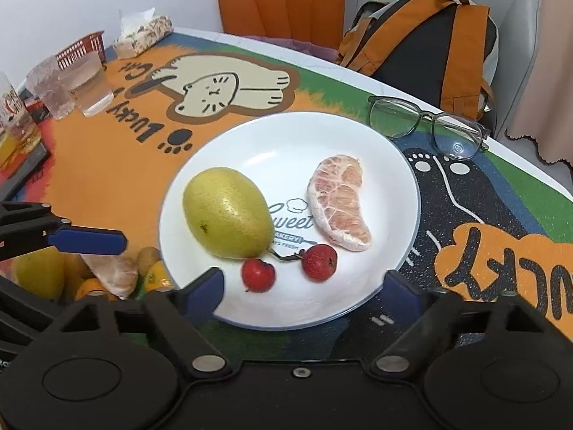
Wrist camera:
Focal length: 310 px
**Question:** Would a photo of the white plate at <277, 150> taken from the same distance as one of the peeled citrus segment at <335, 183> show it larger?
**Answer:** Yes.

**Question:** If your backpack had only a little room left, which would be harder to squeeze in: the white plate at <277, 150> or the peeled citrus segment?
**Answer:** The white plate.

